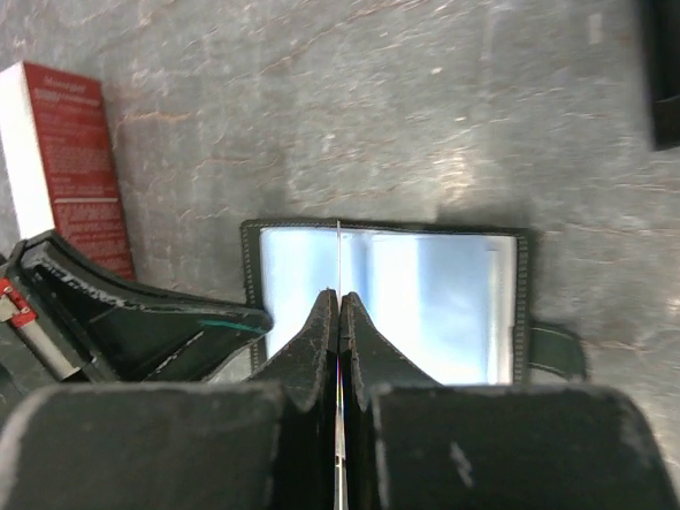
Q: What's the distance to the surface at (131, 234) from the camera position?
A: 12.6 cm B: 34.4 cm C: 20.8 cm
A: B
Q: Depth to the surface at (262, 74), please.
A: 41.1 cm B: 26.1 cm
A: B
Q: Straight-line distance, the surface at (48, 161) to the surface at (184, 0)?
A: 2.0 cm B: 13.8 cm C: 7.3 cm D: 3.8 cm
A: B
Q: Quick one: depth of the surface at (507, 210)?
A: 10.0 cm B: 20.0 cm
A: B
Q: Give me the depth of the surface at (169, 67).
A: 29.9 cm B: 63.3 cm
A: A
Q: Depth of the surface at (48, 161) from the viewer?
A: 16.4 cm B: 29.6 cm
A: B
